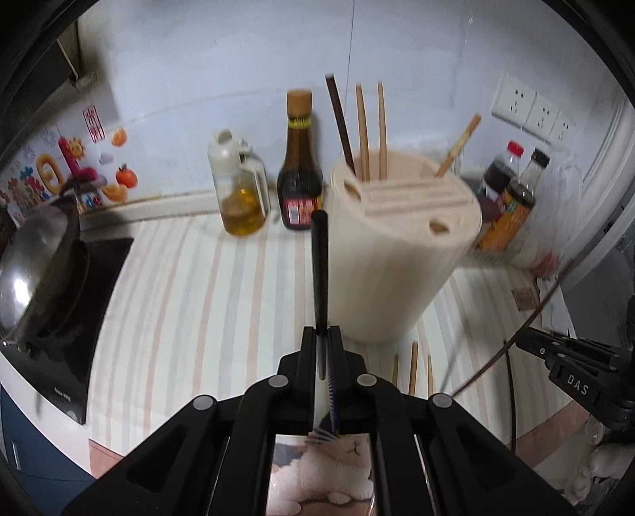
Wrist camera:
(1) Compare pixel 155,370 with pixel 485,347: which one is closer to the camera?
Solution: Pixel 155,370
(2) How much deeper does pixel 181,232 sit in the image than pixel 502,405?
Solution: About 17.2 cm
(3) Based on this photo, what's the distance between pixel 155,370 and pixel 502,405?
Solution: About 58.5 cm
